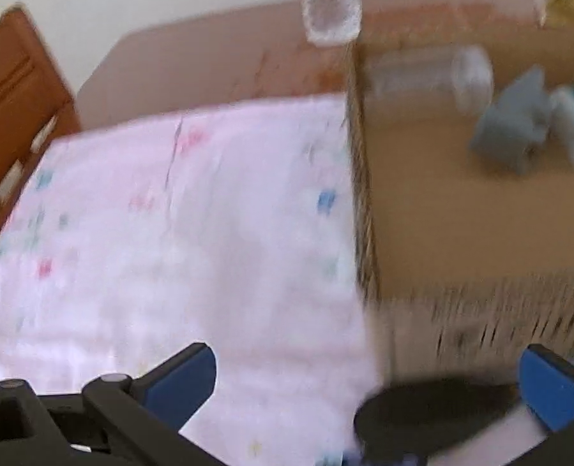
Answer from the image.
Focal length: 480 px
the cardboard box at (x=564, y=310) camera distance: 173 millimeters.
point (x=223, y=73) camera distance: 496 millimeters.
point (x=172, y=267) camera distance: 308 millimeters.
